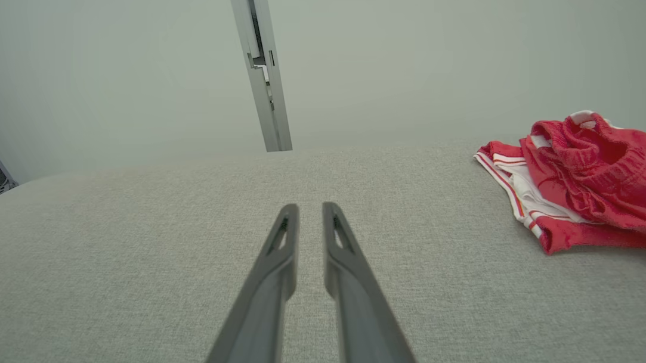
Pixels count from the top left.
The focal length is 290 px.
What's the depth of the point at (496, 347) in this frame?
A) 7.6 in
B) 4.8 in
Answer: A
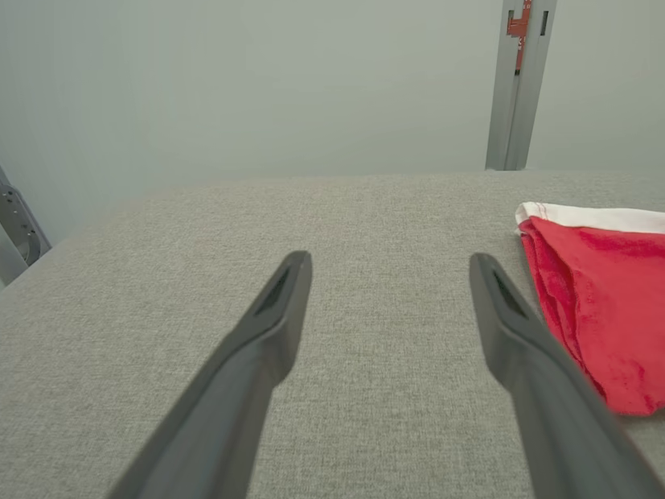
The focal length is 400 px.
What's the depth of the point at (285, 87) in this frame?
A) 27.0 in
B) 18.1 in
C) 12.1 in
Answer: A
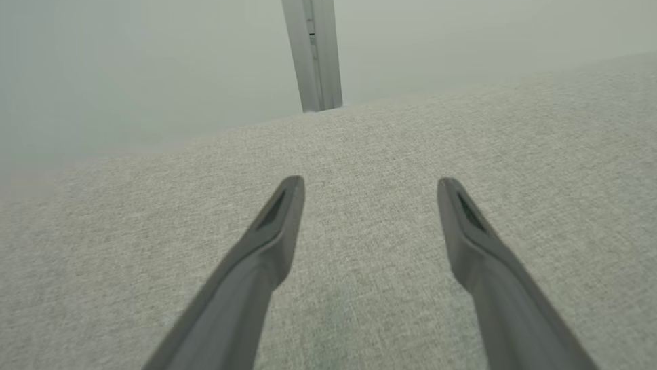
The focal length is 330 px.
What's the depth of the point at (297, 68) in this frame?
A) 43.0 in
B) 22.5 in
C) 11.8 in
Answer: B
